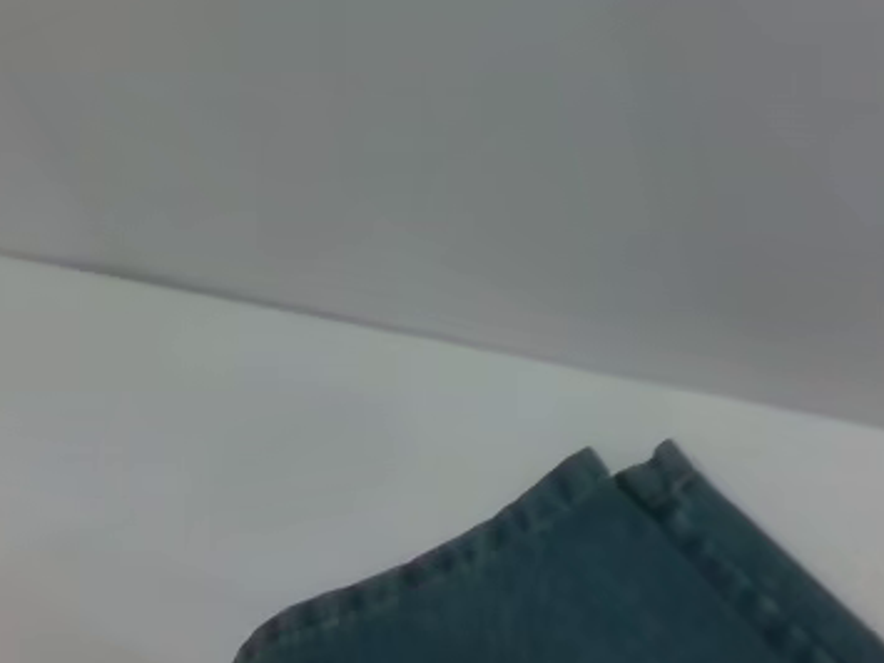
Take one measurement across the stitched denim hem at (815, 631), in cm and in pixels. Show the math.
True span ≈ 2.6 cm
Opposite edges: (787, 660), (840, 606)
Apparent span = √((840 − 787)² + (660 − 606)²) = 76 px
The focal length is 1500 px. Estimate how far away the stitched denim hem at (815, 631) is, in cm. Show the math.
Distance = focal length × true span ÷ apparent span = 1500 × 2.6 ÷ 76 = 51.3 cm
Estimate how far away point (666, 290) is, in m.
0.60
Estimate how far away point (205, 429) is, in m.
0.74
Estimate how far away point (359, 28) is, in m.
0.60
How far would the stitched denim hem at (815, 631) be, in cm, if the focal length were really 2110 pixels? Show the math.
Distance = focal length × true span ÷ apparent span = 2110 × 2.6 ÷ 76 = 72.2 cm
